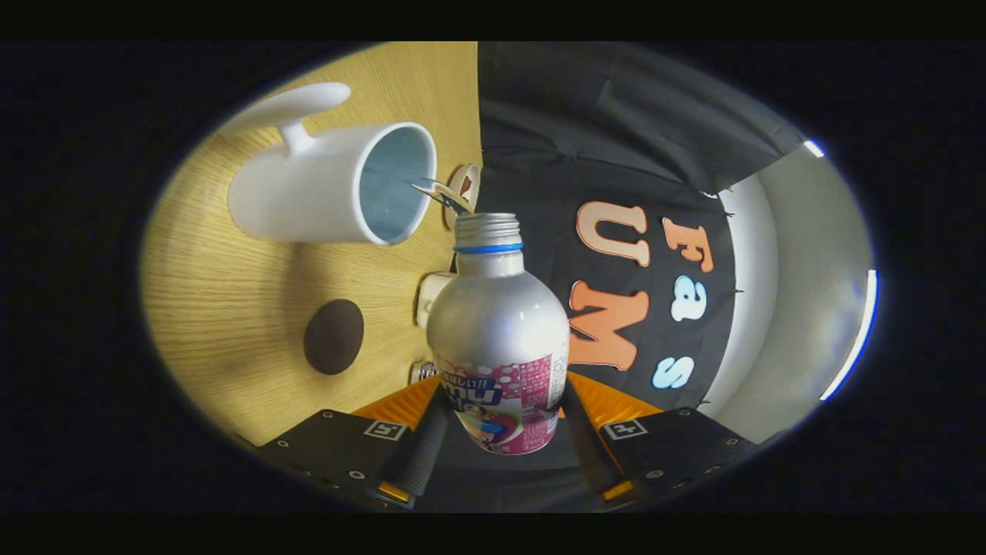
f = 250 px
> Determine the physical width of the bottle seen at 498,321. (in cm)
6 cm wide.
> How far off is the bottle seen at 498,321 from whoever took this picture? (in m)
About 0.09 m.
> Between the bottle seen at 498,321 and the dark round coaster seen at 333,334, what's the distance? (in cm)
Around 20 cm, point to point.
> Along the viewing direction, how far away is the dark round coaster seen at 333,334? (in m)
It's roughly 0.21 m from the lens.
